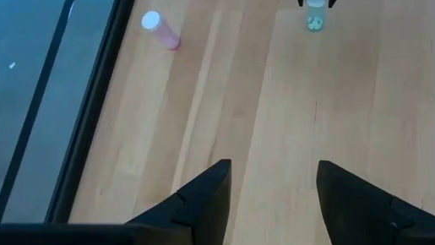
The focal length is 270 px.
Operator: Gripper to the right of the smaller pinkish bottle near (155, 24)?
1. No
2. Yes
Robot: 2
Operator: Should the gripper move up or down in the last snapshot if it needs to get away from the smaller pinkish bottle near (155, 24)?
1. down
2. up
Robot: 1
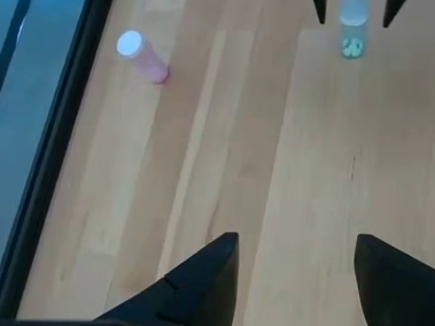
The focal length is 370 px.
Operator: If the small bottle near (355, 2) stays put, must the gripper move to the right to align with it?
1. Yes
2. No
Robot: 1
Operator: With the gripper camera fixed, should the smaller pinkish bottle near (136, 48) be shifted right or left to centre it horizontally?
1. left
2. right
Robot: 2
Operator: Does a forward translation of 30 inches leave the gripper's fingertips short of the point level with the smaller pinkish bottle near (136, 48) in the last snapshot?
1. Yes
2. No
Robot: 2
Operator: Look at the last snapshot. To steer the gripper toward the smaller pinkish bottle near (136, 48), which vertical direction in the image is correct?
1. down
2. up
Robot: 2
